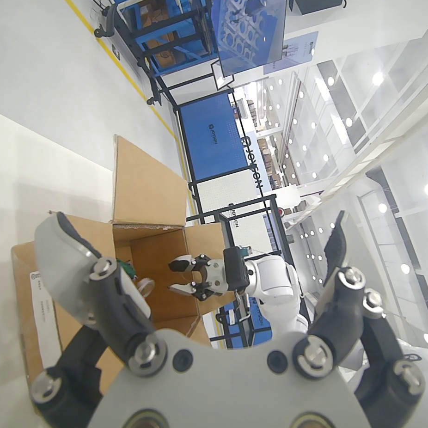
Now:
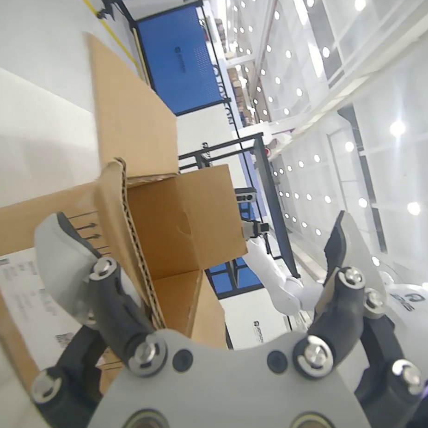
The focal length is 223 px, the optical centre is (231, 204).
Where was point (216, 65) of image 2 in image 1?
[244, 137]
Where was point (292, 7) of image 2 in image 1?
[315, 87]
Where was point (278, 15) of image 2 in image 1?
[303, 94]
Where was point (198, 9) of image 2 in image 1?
[229, 94]
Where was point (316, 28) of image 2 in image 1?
[338, 102]
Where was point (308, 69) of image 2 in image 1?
[333, 137]
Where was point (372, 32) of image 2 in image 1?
[391, 102]
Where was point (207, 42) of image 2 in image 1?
[236, 119]
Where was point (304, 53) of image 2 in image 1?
[328, 124]
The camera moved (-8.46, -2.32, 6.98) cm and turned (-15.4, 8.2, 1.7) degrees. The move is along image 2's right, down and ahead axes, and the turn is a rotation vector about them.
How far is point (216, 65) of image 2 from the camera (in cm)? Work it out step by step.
Same point in image 1: (244, 137)
Lens distortion: small
Without the rotation = (244, 137) rotated by (15.4, -8.2, -1.7) degrees = (208, 64)
Parallax in x = 208 - 216 = -8 px, too small to triangulate
Depth ~ 311.2 cm
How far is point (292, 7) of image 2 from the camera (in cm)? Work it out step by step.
Same point in image 1: (315, 87)
Lens distortion: too large to triangulate
Depth ~ 431.9 cm
